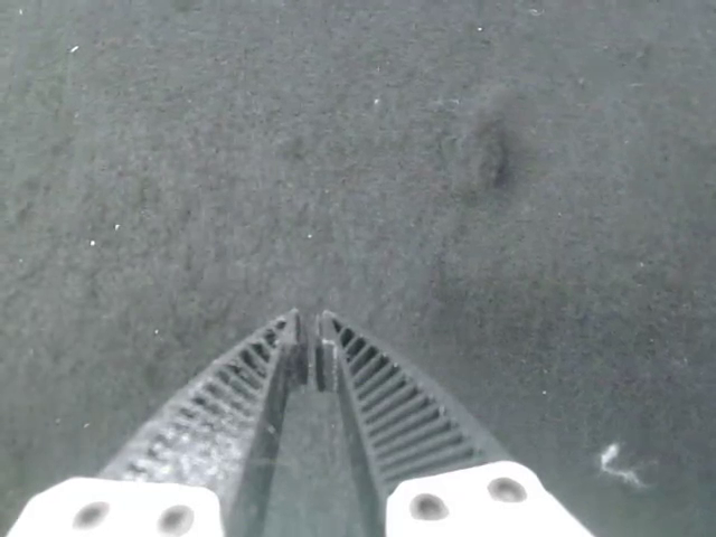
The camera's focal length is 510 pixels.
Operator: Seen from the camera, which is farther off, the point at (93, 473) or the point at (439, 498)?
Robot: the point at (93, 473)
